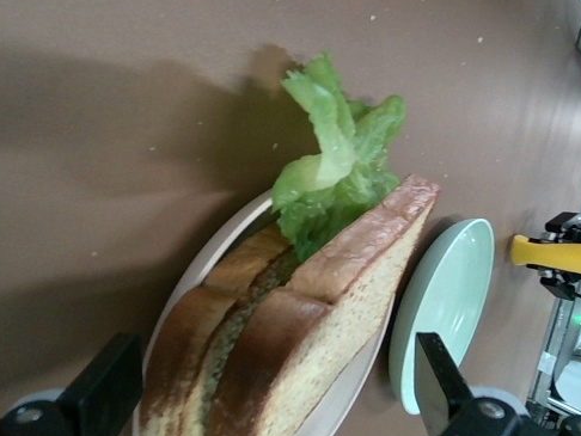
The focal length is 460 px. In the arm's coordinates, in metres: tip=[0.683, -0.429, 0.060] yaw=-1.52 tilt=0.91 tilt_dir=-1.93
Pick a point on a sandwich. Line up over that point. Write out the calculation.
Sandwich: at (317, 342)
Spot straight below the gripper: (245, 320)
Gap right in the image ≈ 0.012 m
Gap up in the image ≈ -0.005 m
Image right, in the arm's axes = (cos(yaw), sin(yaw)) = (cos(-1.52), sin(-1.52)) = (0.051, -0.999)
Image up, in the arm's axes = (-sin(yaw), cos(yaw)) = (0.999, 0.051)
Move = gap right × image right + gap up × image up = 0.012 × (0.051, -0.999) + (-0.005) × (0.999, 0.051) = (-0.004, -0.012) m
Target = tip + move = (0.683, -0.429) + (-0.004, -0.012) = (0.679, -0.441) m
Distance to move = √((-0.004)² + (-0.012)²) = 0.013 m
Lined up before moving (within 0.02 m)? 0.013 < 0.02, so yes
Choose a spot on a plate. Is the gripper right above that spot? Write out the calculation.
Plate: at (195, 276)
Spot straight below the gripper: (245, 320)
Gap right in the image ≈ -0.002 m
Gap up in the image ≈ 0.010 m
Image right, in the arm's axes = (cos(yaw), sin(yaw)) = (cos(-1.52), sin(-1.52)) = (0.051, -0.999)
Image up, in the arm's axes = (-sin(yaw), cos(yaw)) = (0.999, 0.051)
Move = gap right × image right + gap up × image up = -0.002 × (0.051, -0.999) + 0.010 × (0.999, 0.051) = (0.010, 0.003) m
Target = tip + move = (0.683, -0.429) + (0.010, 0.003) = (0.693, -0.426) m
Distance to move = √(0.010² + 0.003²) = 0.010 m
Lined up (within 0.02 m)? 0.010 < 0.02, so yes
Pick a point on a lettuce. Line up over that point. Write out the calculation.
Lettuce: at (335, 157)
Spot straight below the gripper: (245, 320)
Gap right in the image ≈ 0.066 m
Gap up in the image ≈ 0.043 m
Image right, in the arm's axes = (cos(yaw), sin(yaw)) = (cos(-1.52), sin(-1.52)) = (0.051, -0.999)
Image up, in the arm's axes = (-sin(yaw), cos(yaw)) = (0.999, 0.051)
Move = gap right × image right + gap up × image up = 0.066 × (0.051, -0.999) + 0.043 × (0.999, 0.051) = (0.046, -0.064) m
Target = tip + move = (0.683, -0.429) + (0.046, -0.064) = (0.729, -0.493) m
Distance to move = √(0.046² + (-0.064)²) = 0.079 m
Lined up before moving (within 0.02 m)? 0.079 ≥ 0.02, so no
